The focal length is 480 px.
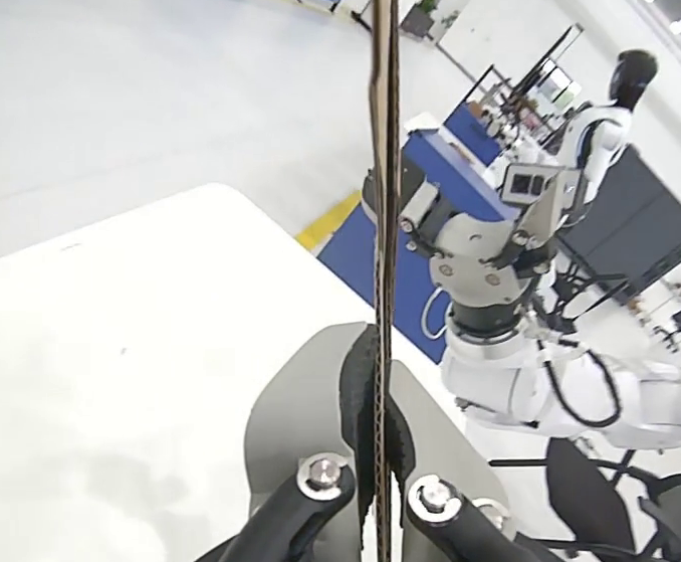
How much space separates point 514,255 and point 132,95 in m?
2.43

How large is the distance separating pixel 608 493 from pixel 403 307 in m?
1.01

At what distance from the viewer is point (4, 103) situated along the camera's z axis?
179.6 centimetres

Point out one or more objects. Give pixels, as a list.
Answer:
- carton [383, 129]

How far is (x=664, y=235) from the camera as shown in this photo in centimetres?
498.7

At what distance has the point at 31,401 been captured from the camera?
0.41 meters

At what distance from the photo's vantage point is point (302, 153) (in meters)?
3.19

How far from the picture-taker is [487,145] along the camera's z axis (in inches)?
120.98

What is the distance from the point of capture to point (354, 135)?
4077 mm

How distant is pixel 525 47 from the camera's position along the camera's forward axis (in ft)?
21.59

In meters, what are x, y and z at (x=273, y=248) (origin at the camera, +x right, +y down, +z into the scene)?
(-0.109, -0.051, 0.825)

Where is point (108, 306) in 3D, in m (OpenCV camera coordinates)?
(-0.251, 0.028, 0.540)

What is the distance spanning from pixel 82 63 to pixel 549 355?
249.3 cm

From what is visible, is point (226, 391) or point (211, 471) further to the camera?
point (226, 391)

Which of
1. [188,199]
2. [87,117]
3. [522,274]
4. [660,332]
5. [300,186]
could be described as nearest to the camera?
[522,274]

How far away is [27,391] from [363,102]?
4838 millimetres

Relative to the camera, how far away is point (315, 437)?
97 mm

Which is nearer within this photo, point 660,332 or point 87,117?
point 87,117
